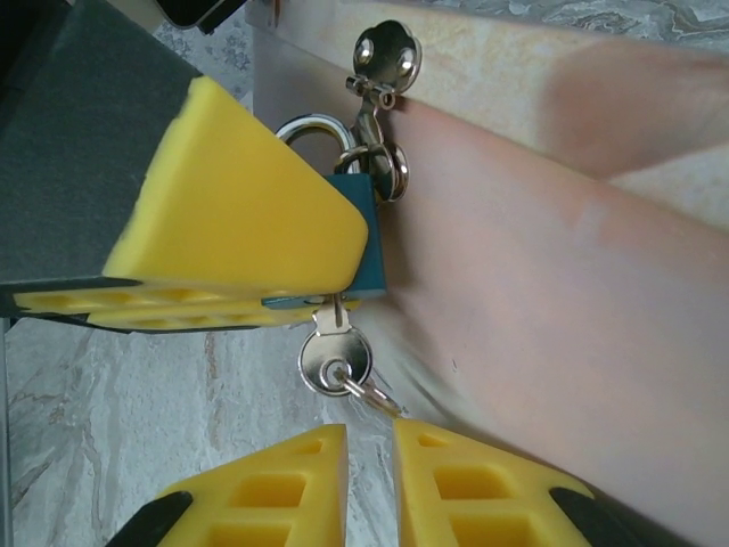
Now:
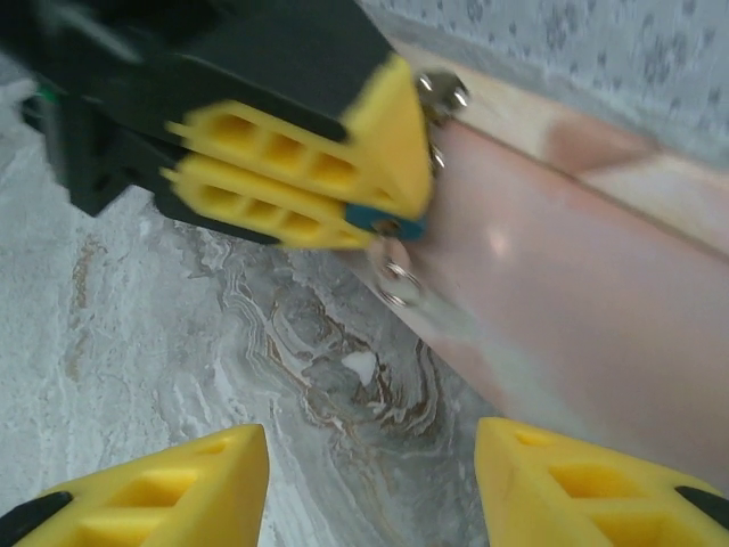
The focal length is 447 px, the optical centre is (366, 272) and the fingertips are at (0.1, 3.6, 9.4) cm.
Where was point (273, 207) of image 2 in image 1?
[201, 317]
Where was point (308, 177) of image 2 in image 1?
[175, 300]
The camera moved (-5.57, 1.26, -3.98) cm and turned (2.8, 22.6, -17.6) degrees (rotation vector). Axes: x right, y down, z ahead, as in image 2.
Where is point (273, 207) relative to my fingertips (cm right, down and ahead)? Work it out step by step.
Match in image 1: (201, 317)
Lens distortion: small
Corrected for the turn = (201, 317) rotated by (-2.8, -22.6, 17.6) degrees = (-60, 255)
Disparity in x = -60 - 273 = -333 px
Pixels from centre = -60 - 366 = -426 px
Depth = (focal length × move right - pixels from centre × move ahead) / disparity = (447 × (-5.57) - (-426) × (-3.98)) / (-333) = (-2489.79 - 1695.48) / (-333) = -4185.27 / (-333) = 12.6 cm
Right of the camera = (x - centre x) × depth / focal length = (273 - 366) × 12.6 / 447 = -2.6 cm
Down from the camera = (y - centre y) × depth / focal length = (207 - 272) × 12.6 / 447 = -1.8 cm
Offset = (right, down, depth) - fingertips = (-2.6, -1.8, 12.6) - (0.1, 3.6, 9.4) = (-2.7, -5.4, 3.2) cm
Is that point where the fingertips would close? no
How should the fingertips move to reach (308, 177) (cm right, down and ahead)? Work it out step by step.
Match in image 1: (175, 300)
Lens distortion: small
Corrected for the turn = (175, 300) rotated by (-2.8, -22.6, 17.6) degrees = (-93, 223)
Disparity in x = -93 - 308 = -401 px
Pixels from centre = -93 - 366 = -459 px
Depth = (focal length × move right - pixels from centre × move ahead) / disparity = (447 × (-5.57) - (-459) × (-3.98)) / (-401) = (-2489.79 - 1826.82) / (-401) = -4316.61 / (-401) = 10.8 cm
Right of the camera = (x - centre x) × depth / focal length = (308 - 366) × 10.8 / 447 = -1.4 cm
Down from the camera = (y - centre y) × depth / focal length = (177 - 272) × 10.8 / 447 = -2.3 cm
Offset = (right, down, depth) - fingertips = (-1.4, -2.3, 10.8) - (0.1, 3.6, 9.4) = (-1.5, -5.9, 1.4) cm
Is that point where the fingertips would close? no
